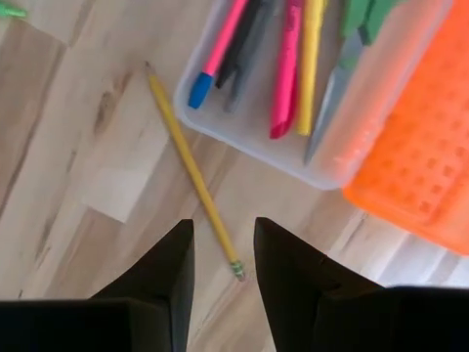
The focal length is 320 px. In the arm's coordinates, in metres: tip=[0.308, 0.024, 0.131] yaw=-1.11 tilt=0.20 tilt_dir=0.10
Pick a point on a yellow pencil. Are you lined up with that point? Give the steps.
Yellow pencil: pixel (195, 175)
Going straight down, the gripper lands at: (194, 170)
Gap right in the image ~ 0.001 m
Gap up in the image ~ -0.004 m
Image right, in the arm's axes = (cos(yaw), sin(yaw)) = (cos(-1.11), sin(-1.11)) = (0.445, -0.896)
Image up, in the arm's axes = (-sin(yaw), cos(yaw)) = (0.896, 0.445)
Move = gap right * image right + gap up * image up = 0.001 * (0.445, -0.896) + (-0.004) * (0.896, 0.445) = (-0.003, -0.003) m
New position = tip + move = (0.308, 0.024) + (-0.003, -0.003) = (0.305, 0.021) m
Length of the move = sqrt((-0.003)**2 + (-0.003)**2) = 0.004 m
Lined up (within 0.02 m)? 0.004 < 0.02, so yes
